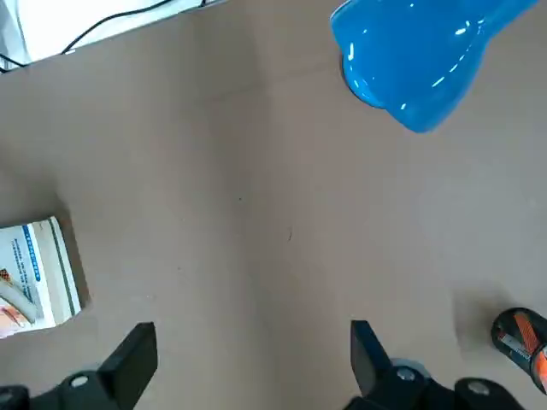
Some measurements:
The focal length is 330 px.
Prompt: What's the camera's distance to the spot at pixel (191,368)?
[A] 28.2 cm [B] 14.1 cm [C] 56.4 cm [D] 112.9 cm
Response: [C] 56.4 cm

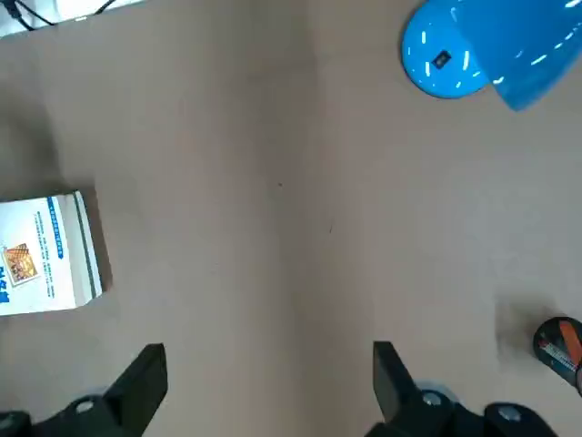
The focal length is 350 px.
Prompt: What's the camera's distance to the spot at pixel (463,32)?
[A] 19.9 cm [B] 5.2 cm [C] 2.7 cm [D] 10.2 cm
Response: [A] 19.9 cm

